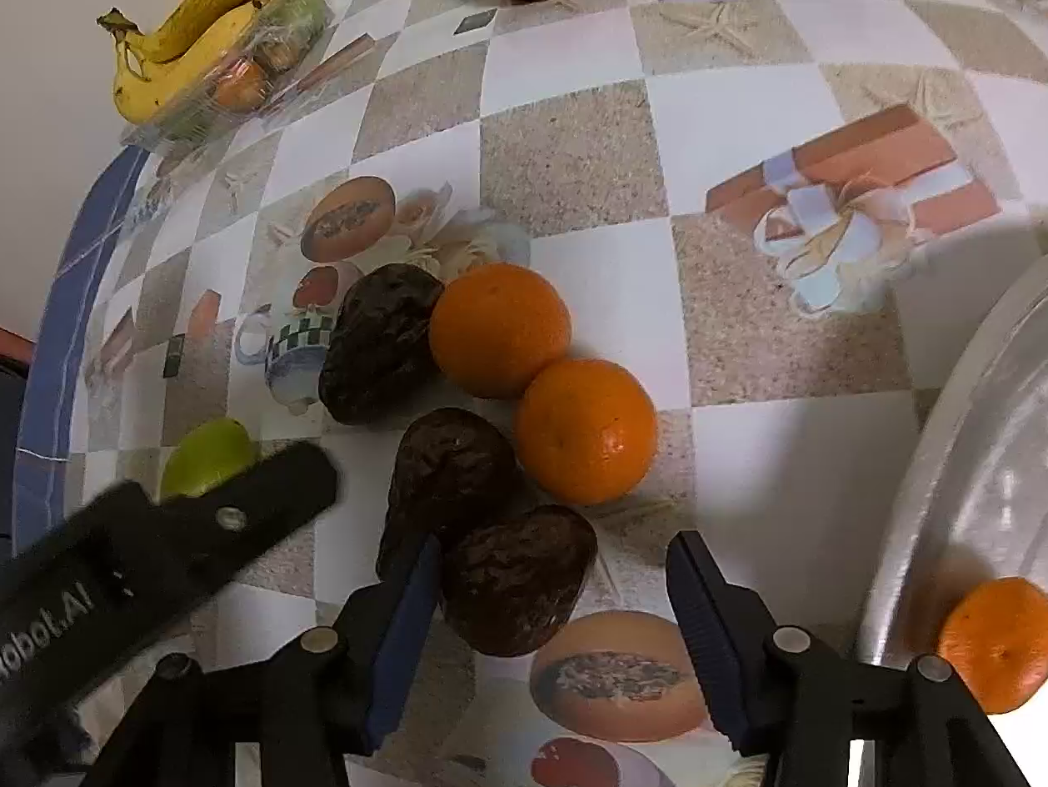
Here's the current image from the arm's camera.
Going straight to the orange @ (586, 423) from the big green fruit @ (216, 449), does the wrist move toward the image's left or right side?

right

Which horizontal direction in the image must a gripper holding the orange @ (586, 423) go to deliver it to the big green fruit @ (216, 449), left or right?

left

